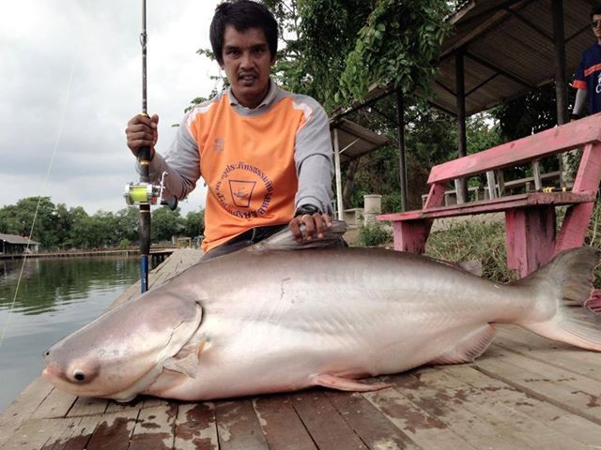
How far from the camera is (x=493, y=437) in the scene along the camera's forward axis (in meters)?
1.29

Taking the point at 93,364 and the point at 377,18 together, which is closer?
the point at 93,364

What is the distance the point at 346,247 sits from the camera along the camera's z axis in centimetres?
215

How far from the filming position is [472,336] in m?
2.01

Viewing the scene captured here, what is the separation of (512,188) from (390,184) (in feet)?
48.7

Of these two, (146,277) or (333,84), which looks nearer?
(146,277)

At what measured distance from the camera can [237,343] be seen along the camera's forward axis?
1.66 metres

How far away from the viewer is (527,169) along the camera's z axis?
1357cm

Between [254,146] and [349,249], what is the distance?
1.09 meters

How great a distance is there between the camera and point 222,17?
8.44 ft

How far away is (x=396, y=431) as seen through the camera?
1354 mm

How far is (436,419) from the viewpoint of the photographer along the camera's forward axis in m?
1.43

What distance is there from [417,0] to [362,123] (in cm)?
1588

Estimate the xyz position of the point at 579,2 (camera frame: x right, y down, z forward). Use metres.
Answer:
(3.97, -3.17, 6.54)

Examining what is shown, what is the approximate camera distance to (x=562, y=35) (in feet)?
20.2

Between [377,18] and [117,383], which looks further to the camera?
[377,18]

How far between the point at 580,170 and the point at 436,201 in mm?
1902

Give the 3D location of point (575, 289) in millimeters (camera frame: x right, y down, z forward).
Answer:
(1184, 277, 1979)

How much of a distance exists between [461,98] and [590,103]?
3910mm

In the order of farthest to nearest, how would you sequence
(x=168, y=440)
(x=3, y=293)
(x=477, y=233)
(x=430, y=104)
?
1. (x=3, y=293)
2. (x=430, y=104)
3. (x=477, y=233)
4. (x=168, y=440)

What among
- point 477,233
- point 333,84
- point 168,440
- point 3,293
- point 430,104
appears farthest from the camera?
point 3,293

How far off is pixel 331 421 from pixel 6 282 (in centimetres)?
2461

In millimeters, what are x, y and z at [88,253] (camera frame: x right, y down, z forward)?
(-28036, 3792, 60812)
